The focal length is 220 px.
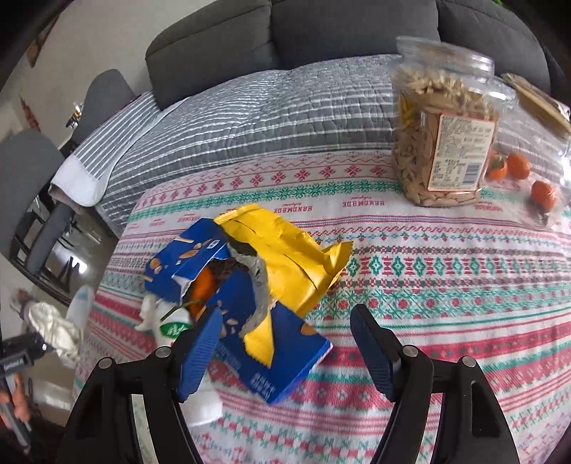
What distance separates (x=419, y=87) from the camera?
104 millimetres

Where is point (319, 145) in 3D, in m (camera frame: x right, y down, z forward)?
(0.042, -0.137, 0.260)

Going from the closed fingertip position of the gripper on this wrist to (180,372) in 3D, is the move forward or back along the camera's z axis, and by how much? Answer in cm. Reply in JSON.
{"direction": "back", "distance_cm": 6.5}

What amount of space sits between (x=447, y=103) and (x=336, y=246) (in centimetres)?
14.2

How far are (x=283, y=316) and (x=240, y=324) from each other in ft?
0.104

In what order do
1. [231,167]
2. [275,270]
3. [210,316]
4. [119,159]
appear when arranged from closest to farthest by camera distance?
1. [210,316]
2. [275,270]
3. [231,167]
4. [119,159]

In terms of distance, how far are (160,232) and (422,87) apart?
13.31 inches

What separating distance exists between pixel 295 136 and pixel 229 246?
0.182 m

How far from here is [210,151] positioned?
0.310 meters

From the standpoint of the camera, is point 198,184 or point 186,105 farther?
point 186,105

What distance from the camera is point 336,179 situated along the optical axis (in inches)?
8.79

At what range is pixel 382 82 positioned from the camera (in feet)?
0.807

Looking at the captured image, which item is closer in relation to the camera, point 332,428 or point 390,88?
point 332,428

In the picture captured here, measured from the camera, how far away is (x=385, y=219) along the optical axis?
0.182 metres

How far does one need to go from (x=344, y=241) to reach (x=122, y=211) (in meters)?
0.588

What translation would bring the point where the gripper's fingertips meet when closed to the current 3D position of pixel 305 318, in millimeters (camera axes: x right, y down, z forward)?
(13, 14, 30)

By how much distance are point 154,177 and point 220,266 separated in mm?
319

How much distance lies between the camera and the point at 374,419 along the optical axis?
10.1 centimetres

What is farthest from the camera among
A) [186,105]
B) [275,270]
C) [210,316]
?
[186,105]

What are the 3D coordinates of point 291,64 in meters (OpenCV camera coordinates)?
(0.015, -0.607, 0.525)

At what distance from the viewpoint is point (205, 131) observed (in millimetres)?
317

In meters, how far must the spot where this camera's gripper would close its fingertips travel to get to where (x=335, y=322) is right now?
0.041

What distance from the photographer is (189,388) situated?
0.216 ft

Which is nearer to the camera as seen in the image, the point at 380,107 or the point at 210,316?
the point at 210,316

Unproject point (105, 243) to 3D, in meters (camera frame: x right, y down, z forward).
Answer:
(-1.132, -0.047, 1.023)

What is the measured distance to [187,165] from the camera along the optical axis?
13.02 inches

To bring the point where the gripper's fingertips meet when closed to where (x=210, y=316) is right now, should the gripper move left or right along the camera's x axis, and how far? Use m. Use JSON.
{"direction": "left", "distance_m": 0.039}
